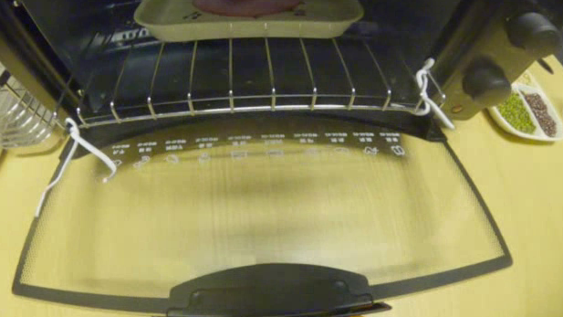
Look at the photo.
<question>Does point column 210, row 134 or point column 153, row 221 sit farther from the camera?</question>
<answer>point column 210, row 134</answer>
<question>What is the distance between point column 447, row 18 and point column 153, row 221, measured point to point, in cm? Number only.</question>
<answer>26.0</answer>
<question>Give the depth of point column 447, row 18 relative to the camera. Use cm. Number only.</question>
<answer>15.0</answer>
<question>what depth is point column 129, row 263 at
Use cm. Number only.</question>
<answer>17.0</answer>
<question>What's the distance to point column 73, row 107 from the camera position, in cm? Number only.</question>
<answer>17.2</answer>
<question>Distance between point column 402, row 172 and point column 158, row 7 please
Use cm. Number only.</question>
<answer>24.3</answer>
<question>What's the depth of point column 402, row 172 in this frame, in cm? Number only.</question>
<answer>22.2</answer>
